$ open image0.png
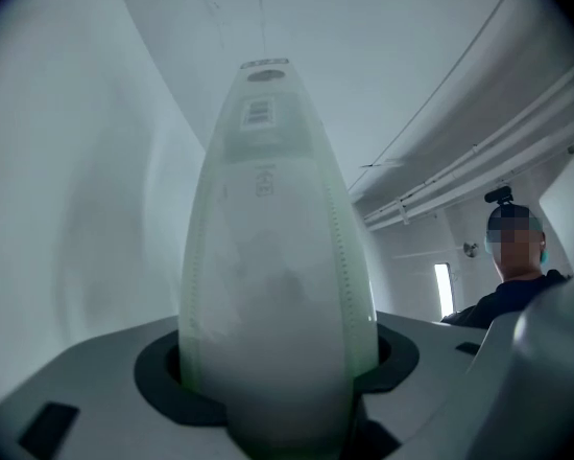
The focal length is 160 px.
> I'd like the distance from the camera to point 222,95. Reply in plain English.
About 0.50m from the camera.
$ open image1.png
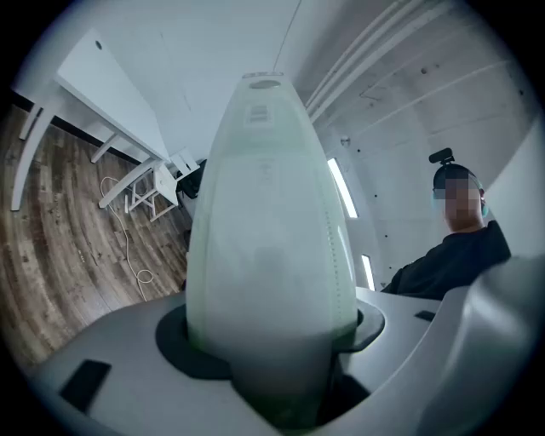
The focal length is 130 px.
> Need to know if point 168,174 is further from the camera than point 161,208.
No
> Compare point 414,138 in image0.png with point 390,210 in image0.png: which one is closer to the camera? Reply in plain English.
Point 414,138 in image0.png, I think.
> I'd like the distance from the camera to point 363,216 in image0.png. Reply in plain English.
Somewhere near 2.39m.
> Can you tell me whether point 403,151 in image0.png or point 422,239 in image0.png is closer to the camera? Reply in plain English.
The nearer one is point 403,151 in image0.png.
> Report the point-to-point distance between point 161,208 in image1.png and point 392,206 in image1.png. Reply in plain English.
That's roughly 4.13m.
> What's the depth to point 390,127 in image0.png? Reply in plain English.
Estimated at 0.88m.
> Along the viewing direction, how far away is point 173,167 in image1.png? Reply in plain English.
1.80m or so.
